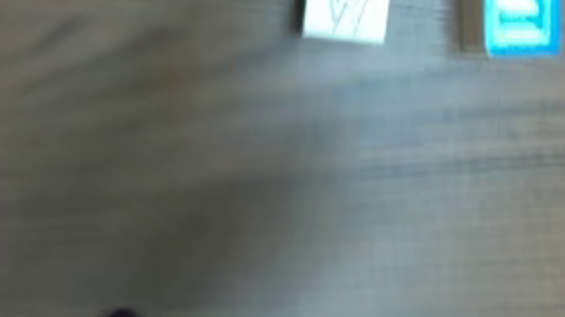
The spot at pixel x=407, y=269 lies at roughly 284 mm from the camera.
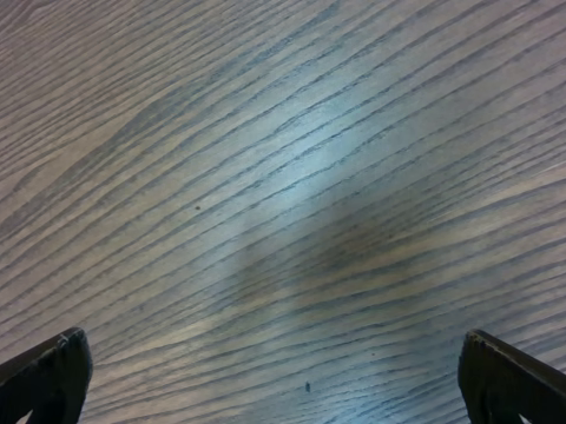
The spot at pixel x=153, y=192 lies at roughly 208 mm from the camera.
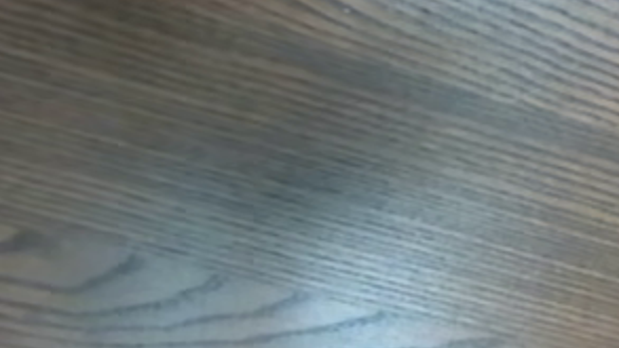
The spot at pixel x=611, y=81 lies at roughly 223 mm from the camera.
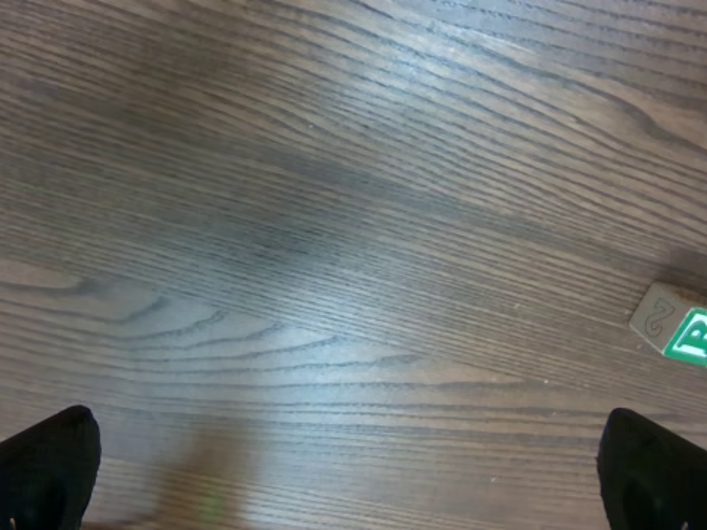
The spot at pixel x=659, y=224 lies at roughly 251 mm from the camera.
